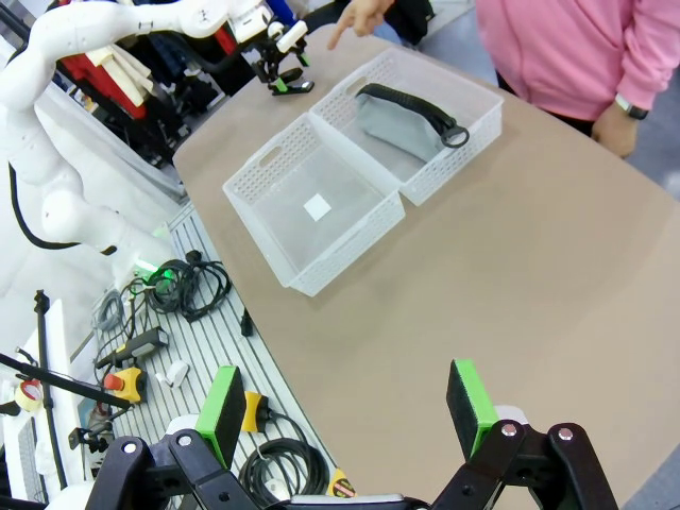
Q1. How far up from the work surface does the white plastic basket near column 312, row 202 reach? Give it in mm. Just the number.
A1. 74

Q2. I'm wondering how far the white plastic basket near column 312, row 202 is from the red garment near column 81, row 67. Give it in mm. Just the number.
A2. 1913

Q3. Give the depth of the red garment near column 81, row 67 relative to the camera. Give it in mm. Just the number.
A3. 1583

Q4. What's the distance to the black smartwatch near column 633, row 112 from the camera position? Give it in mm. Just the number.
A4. 473

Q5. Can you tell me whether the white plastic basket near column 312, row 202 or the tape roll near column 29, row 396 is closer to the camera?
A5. white plastic basket

